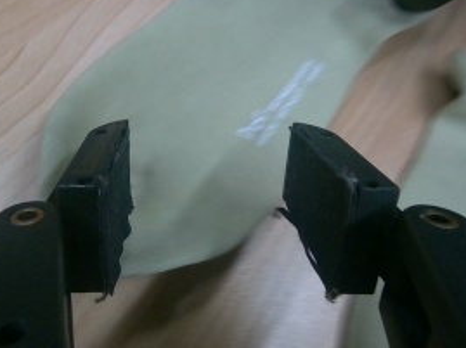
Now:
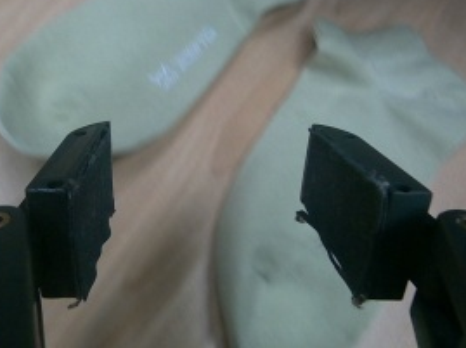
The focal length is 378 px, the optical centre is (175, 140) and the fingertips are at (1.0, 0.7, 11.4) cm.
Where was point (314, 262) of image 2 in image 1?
out of view
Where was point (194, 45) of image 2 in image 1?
[296, 84]
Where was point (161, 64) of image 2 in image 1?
[254, 112]
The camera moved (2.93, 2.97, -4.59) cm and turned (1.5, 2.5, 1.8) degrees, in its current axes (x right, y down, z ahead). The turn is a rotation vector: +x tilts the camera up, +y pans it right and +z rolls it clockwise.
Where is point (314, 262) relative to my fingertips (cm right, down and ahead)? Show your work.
Match in image 1: out of view, so can't triangulate
Depth ≈ 15.2 cm
Right of the camera = (x − centre x) × depth / focal length = (314 − 175) × 15.2 / 378 = 5.6 cm
Down from the camera = (y − centre y) × depth / focal length = (262 − 140) × 15.2 / 378 = 4.9 cm
From the fingertips = (right, down, depth) − fingertips = (5.6, 4.9, 15.2) − (1.0, 0.7, 11.4) = (4.6, 4.2, 3.8) cm
Between the fingers? no
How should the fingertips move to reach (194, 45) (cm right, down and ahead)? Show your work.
Match in image 1: (296, 84)
Lens distortion: small
Corrected for the turn = (296, 84) rotated by (-1.5, -2.5, -1.8) degrees = (276, 91)
Parallax in x = 276 − 194 = 82 px
Pixels from centre = 276 − 175 = 101 px
Depth = (focal length × move right − pixels from centre × move ahead) / parallax = (378 × 2.93 − 101 × (-4.59)) / 82 = (1107.54 − (-463.59)) / 82 = 1571.13 / 82 = 19.2 cm
Right of the camera = (x − centre x) × depth / focal length = (194 − 175) × 19.2 / 378 = 1.0 cm
Down from the camera = (y − centre y) × depth / focal length = (45 − 140) × 19.2 / 378 = -4.8 cm
From the fingertips = (right, down, depth) − fingertips = (1.0, -4.8, 19.2) − (1.0, 0.7, 11.4) = (0.0, -5.5, 7.8) cm
Between the fingers? no
